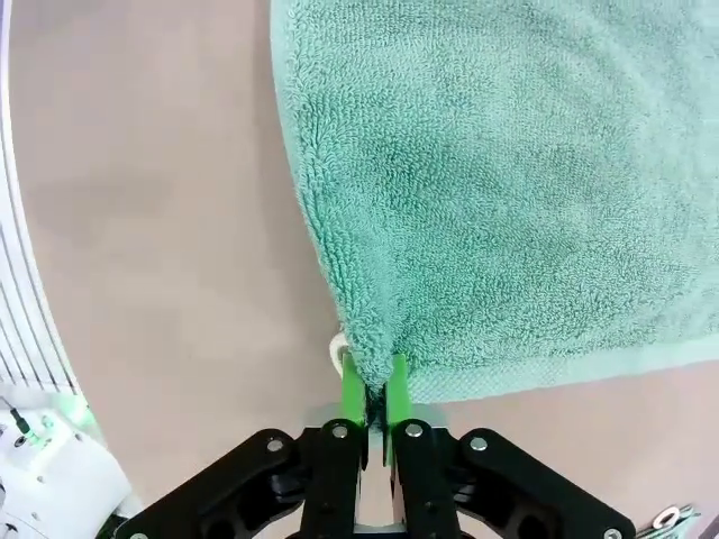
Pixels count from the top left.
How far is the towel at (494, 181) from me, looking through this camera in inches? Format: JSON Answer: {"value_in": 5.2}
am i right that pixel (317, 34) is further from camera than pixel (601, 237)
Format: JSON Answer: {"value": false}
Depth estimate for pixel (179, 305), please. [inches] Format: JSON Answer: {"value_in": 6.6}
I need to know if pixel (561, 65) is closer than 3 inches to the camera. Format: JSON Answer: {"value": false}
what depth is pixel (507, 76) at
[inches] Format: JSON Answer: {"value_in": 4.7}
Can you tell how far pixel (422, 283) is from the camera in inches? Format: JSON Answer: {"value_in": 5.6}
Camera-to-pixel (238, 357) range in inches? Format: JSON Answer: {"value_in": 7.0}
